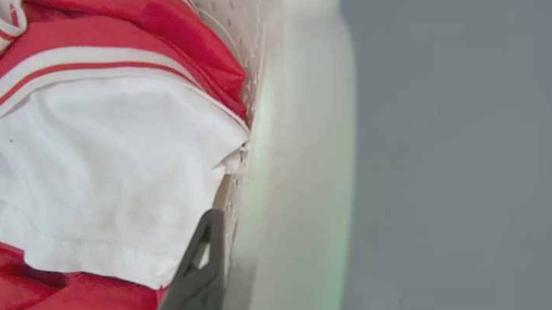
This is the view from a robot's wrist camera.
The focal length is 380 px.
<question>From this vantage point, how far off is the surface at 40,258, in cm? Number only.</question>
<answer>17.0</answer>
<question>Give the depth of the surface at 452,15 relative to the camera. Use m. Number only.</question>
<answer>0.232</answer>
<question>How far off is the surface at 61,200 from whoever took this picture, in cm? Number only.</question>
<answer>17.3</answer>
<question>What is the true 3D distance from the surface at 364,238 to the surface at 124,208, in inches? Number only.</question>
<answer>5.5</answer>
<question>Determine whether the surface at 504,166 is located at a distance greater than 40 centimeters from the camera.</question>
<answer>no</answer>
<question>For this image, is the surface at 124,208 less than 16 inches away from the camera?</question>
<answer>yes</answer>
